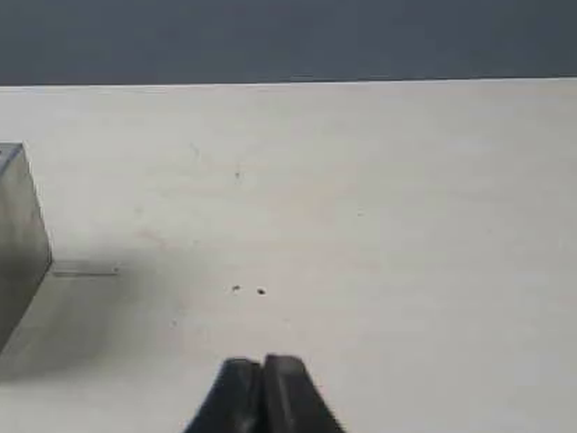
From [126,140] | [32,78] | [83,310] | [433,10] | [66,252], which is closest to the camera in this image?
[83,310]

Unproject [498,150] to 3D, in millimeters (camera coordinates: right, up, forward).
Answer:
(168, 53, 561)

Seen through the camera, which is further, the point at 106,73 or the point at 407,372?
the point at 106,73

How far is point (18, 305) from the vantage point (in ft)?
1.328

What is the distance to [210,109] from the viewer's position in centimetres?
63.7

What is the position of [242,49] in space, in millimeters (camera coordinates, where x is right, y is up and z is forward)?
(-64, 230, 948)

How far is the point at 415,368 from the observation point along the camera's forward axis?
0.369 meters

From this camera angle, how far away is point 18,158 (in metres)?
0.391

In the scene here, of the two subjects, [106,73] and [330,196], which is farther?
[106,73]

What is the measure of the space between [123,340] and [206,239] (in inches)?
4.07

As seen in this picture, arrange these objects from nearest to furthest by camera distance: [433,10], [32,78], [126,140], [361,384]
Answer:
[361,384]
[126,140]
[433,10]
[32,78]

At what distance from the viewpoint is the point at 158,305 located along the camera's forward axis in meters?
0.414

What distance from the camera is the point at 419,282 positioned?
1.403ft

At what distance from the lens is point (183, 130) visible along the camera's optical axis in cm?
60.3

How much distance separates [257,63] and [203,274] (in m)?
0.577

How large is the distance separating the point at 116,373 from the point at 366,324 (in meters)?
0.142

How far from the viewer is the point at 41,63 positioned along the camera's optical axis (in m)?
0.989

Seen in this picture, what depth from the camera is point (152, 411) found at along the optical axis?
349 mm

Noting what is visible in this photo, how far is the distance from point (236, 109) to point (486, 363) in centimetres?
35.3

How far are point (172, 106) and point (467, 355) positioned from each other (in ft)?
1.252

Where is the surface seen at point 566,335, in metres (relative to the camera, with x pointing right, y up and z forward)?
(0.153, -0.066, 0.387)

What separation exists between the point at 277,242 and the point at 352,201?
7.3cm

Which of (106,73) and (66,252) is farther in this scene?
(106,73)
